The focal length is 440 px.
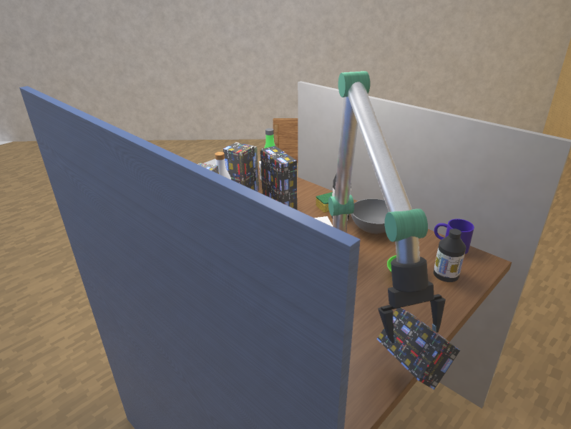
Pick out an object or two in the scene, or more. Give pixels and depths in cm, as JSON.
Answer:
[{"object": "box", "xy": [279, 176], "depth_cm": 145.1}, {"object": "bottle", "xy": [449, 257], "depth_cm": 116.6}, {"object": "bowl", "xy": [371, 214], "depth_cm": 149.2}]

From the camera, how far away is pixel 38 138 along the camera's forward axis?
119.5cm

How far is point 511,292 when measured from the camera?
5.159 feet

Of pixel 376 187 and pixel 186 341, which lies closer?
pixel 186 341

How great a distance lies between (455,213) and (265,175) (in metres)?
0.713

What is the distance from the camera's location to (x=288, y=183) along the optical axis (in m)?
1.467

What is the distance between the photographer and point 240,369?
844 millimetres

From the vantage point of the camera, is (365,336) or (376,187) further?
(376,187)

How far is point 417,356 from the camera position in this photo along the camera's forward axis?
0.819 meters

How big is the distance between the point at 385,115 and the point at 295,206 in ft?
1.657

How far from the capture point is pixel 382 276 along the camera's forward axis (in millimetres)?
1233

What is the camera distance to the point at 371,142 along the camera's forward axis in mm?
923

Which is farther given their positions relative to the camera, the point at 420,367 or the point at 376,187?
the point at 376,187

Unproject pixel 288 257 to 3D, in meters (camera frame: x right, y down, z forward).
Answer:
(0.003, 0.058, 0.591)

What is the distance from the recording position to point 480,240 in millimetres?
1580

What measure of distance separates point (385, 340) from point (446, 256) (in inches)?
14.33

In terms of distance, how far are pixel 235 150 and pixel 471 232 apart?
787 mm

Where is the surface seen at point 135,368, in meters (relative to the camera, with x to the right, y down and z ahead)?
(-0.488, 0.501, 1.421)
